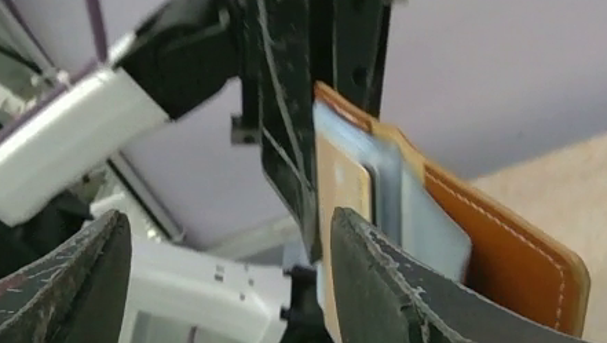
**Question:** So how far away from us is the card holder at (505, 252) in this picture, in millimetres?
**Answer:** 150mm, roughly.

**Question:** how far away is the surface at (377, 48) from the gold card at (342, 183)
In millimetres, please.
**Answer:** It's about 93mm.

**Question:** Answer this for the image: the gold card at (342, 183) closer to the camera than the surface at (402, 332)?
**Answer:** no

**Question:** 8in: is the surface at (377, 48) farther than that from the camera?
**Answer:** yes

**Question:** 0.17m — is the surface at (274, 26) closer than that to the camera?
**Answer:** no

